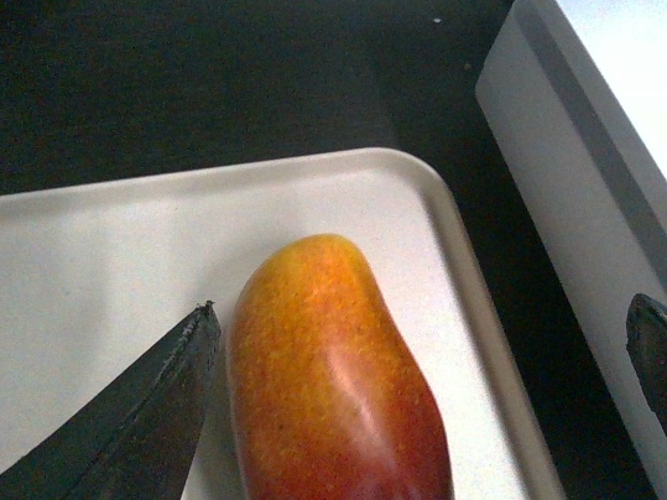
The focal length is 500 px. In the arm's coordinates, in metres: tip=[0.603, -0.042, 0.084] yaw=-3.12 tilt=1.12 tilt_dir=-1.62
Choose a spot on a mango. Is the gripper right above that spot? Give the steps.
Mango: pixel (337, 416)
Going straight down, the gripper lands at: (388, 389)
Offset right in the picture ≈ -0.014 m
Offset up in the picture ≈ -0.008 m
Picture right, in the arm's axes = (cos(yaw), sin(yaw)) = (cos(-3.12), sin(-3.12)) = (-1.000, -0.022)
Picture up, in the arm's axes = (-sin(yaw), cos(yaw)) = (0.022, -1.000)
Move = offset right * picture right + offset up * picture up = -0.014 * (-1.000, -0.022) + (-0.008) * (0.022, -1.000) = (0.014, 0.008) m
Goal = tip + move = (0.603, -0.042) + (0.014, 0.008) = (0.617, -0.034) m
Length of the move = sqrt(0.014^2 + 0.008^2) = 0.016 m
Lined up (within 0.02 m)? 0.016 < 0.02, so yes
